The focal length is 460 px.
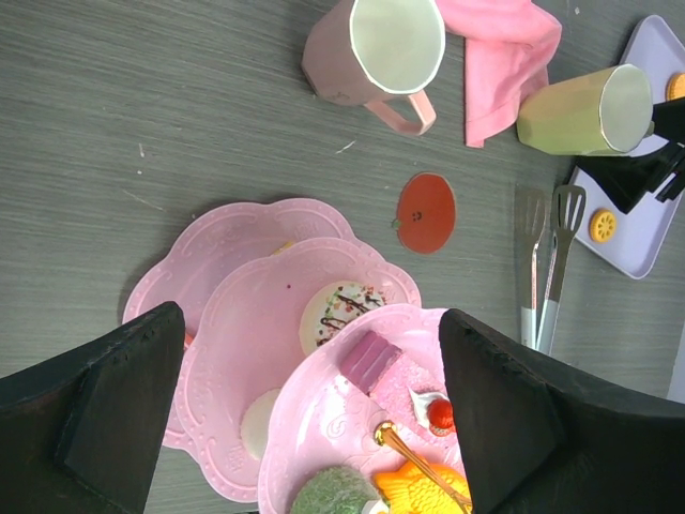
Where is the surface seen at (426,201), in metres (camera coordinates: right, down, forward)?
(0.090, -0.059, 0.504)

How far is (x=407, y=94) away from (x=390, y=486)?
0.263 meters

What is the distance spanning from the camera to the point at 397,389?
0.713 ft

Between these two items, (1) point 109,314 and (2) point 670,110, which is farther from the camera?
(2) point 670,110

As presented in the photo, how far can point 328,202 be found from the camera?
45.1 cm

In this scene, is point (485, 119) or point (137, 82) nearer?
point (137, 82)

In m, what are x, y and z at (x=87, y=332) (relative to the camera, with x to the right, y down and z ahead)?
(-0.209, 0.062, 0.365)

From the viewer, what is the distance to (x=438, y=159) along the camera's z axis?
1.654 ft

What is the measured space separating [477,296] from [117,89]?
1.426 ft

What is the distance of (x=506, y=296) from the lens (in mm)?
584

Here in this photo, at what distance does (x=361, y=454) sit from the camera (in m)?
0.252

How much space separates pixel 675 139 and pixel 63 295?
24.58 inches

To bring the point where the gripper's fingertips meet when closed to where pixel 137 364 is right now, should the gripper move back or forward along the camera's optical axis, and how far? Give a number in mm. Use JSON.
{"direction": "back", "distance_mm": 42}

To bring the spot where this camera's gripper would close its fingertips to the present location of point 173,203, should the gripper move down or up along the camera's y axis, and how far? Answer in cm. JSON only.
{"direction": "up", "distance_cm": 6.4}

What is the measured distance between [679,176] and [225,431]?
18.81 inches

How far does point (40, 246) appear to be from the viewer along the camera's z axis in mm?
340

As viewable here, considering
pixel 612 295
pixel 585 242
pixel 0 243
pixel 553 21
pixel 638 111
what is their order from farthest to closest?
pixel 612 295, pixel 585 242, pixel 553 21, pixel 638 111, pixel 0 243

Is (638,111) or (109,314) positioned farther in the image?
(638,111)

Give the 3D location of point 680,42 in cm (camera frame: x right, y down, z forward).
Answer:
(45.9, -29.3, 65.3)

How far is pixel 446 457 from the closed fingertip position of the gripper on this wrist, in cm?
17.5

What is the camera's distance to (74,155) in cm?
34.3

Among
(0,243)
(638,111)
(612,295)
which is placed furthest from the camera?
(612,295)

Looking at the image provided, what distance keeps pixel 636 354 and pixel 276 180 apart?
2.107 feet

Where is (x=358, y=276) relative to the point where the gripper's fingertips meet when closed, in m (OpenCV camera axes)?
(0.022, -0.004, 0.202)

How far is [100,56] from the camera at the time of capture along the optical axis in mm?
342

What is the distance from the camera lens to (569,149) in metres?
0.506

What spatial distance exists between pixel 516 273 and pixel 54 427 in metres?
0.576
